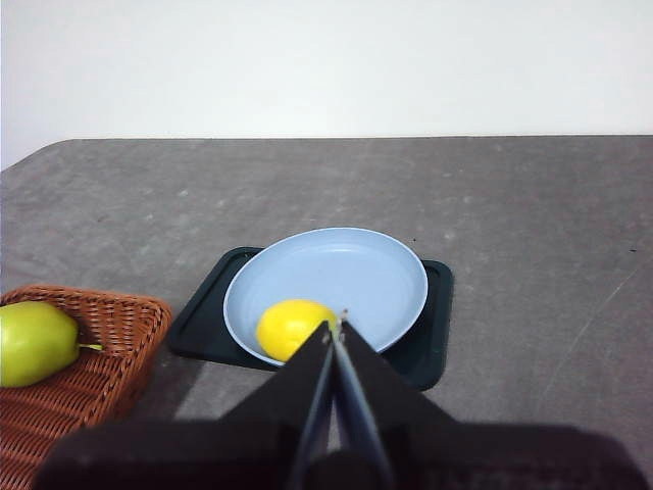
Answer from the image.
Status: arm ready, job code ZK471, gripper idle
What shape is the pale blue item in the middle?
Round
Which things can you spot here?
Plate, yellow fruit, black tray, woven basket, green fruit, gripper
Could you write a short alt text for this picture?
A robot gripper reaches toward a yellow fruit on a light blue plate, with a wicker basket to the left.
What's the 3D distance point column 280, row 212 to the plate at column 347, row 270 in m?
0.178 m.
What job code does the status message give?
The job code is ZK471.
